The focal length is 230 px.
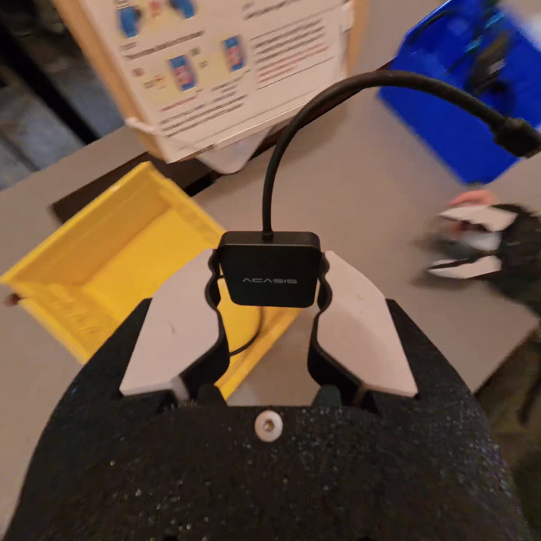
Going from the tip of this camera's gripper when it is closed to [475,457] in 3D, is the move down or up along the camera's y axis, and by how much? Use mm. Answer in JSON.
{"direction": "down", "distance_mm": 50}

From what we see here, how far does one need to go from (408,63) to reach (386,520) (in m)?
0.573

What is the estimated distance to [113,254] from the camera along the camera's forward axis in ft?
1.189

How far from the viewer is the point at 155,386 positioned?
60 millimetres

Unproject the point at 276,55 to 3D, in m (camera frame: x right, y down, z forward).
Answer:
(0.007, -0.266, 0.281)

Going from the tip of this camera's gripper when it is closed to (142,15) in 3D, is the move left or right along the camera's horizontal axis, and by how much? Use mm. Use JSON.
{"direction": "left", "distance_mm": 116}

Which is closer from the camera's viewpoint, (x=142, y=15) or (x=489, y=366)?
(x=142, y=15)

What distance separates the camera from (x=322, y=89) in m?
0.333

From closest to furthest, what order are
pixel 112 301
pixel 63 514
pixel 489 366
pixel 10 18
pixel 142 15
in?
pixel 63 514, pixel 142 15, pixel 112 301, pixel 489 366, pixel 10 18

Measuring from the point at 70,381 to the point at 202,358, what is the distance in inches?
16.10

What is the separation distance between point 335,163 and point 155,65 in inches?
12.69

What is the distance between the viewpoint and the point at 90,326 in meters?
0.297

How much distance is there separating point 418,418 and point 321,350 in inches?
1.08

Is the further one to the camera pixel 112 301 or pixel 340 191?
pixel 340 191

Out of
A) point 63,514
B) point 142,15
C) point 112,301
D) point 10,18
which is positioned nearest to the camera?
point 63,514

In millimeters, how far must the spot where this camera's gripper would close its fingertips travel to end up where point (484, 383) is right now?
542

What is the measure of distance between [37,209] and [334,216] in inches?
19.78

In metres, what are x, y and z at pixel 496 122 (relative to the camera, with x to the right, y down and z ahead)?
(0.090, -0.059, 0.090)

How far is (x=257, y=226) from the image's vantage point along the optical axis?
407 mm

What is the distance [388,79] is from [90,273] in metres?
0.426

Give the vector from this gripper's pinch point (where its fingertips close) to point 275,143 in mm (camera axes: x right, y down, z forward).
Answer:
(10, -236, 298)

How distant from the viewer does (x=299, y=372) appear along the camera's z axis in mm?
375

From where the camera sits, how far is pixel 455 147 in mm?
427

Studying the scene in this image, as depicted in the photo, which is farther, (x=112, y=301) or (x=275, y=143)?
(x=275, y=143)

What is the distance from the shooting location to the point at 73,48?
1173 millimetres

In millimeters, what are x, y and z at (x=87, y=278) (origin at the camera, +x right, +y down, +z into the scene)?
(-286, 12, 354)

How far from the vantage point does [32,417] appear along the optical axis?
1.059 ft
